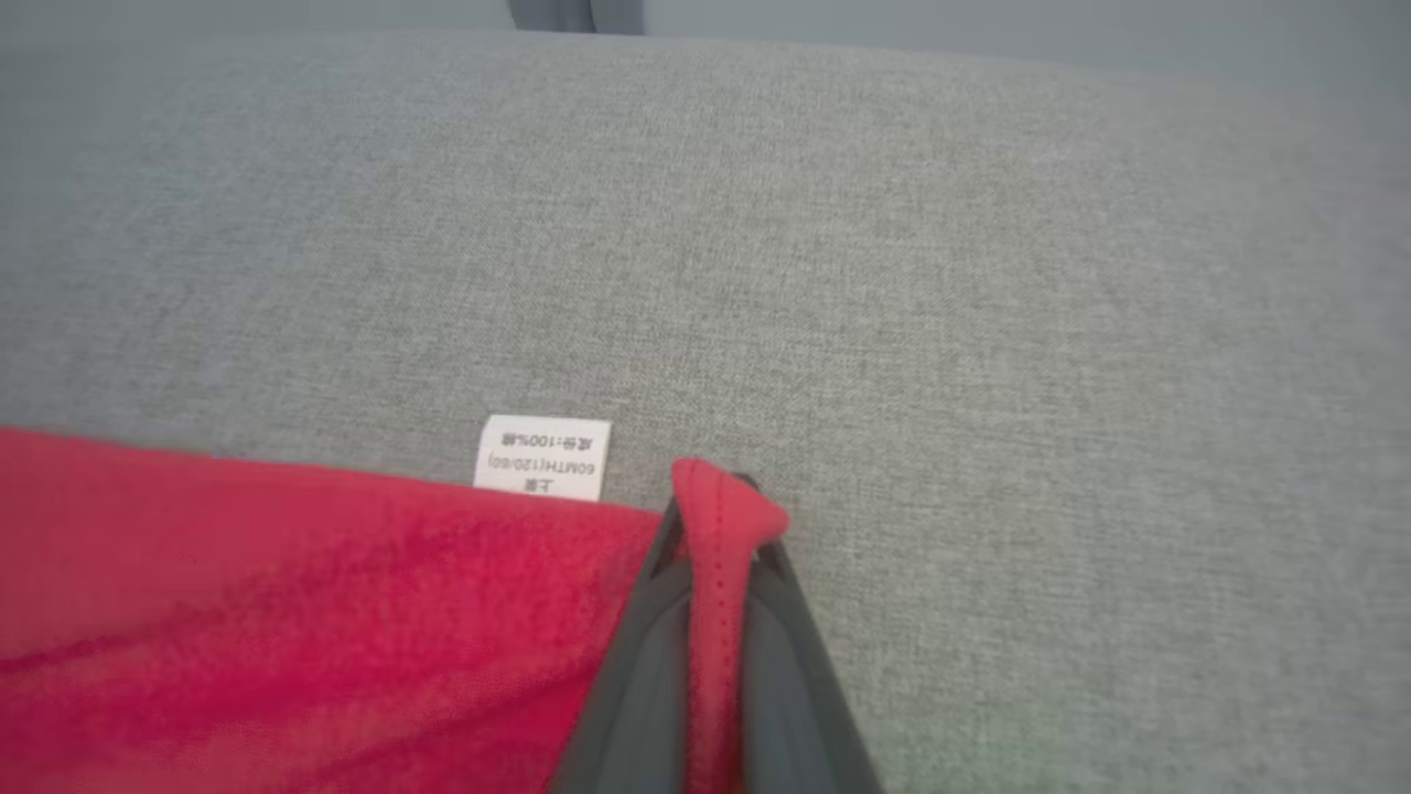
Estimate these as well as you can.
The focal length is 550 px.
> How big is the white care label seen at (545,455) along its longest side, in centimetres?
My estimate is 2.6 cm.
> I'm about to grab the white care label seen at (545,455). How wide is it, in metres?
0.016 m wide.
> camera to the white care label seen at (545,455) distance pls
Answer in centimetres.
Roughly 11.0 cm from the viewpoint.
